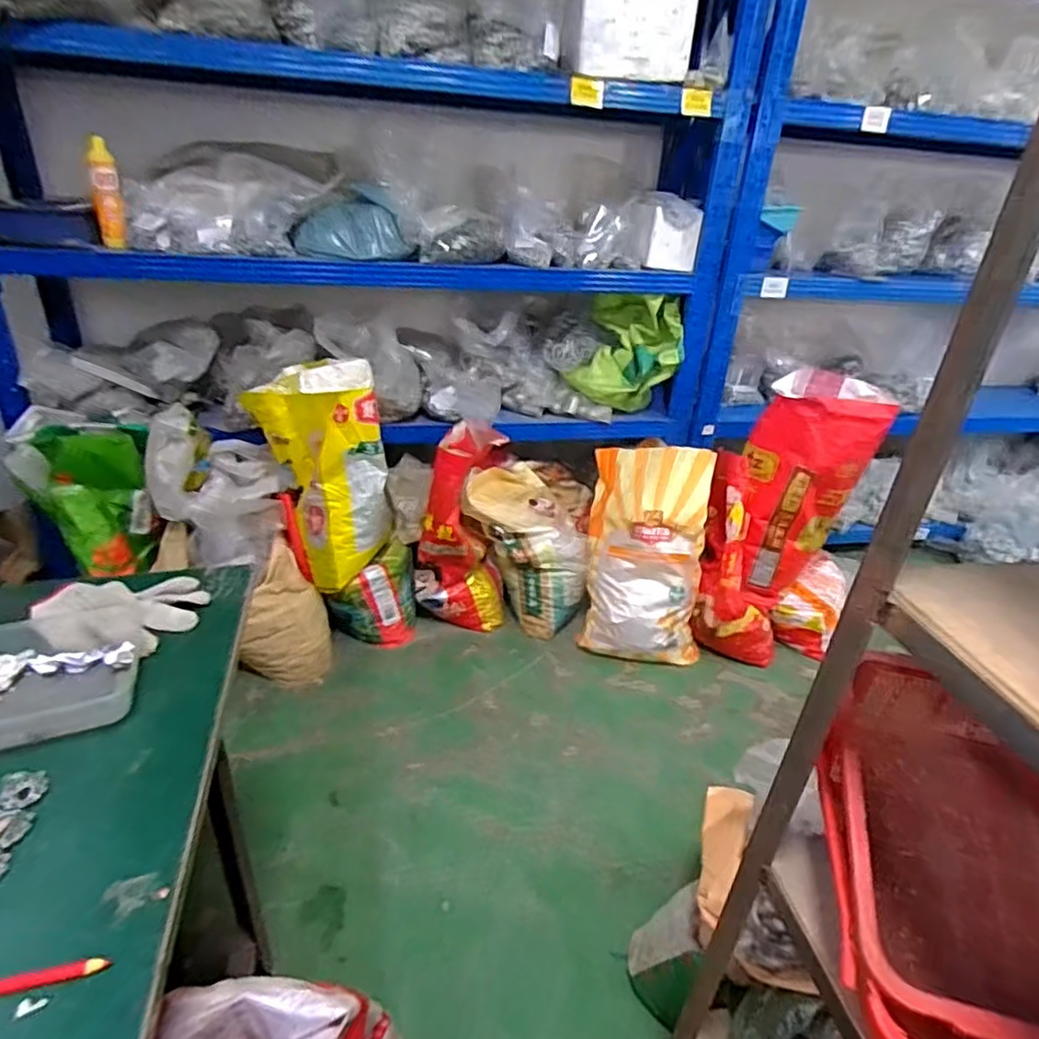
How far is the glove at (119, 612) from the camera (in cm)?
78.0
